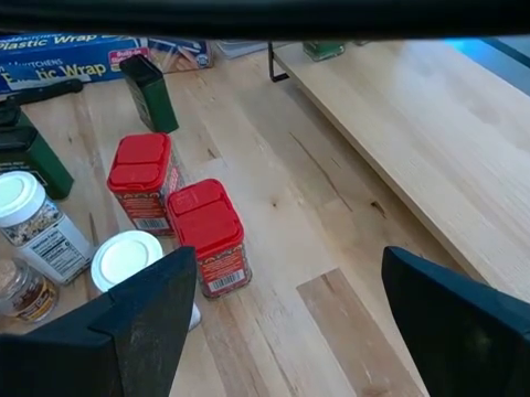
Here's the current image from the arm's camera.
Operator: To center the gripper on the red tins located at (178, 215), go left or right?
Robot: left
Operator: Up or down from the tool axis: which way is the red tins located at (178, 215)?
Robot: Down
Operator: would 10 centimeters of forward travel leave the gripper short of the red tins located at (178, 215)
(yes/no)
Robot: Yes
